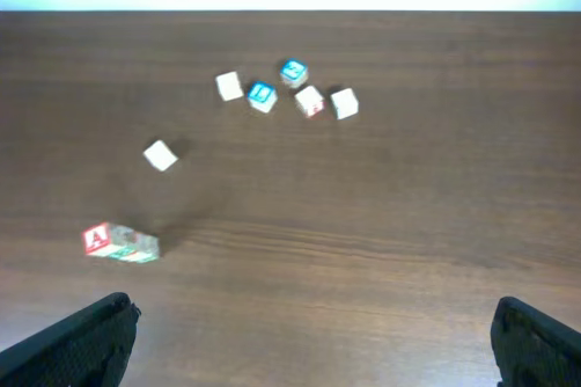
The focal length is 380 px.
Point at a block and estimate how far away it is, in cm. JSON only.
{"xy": [112, 241], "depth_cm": 44.0}
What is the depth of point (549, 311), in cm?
48.2
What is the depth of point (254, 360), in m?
0.492
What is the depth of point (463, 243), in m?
0.518
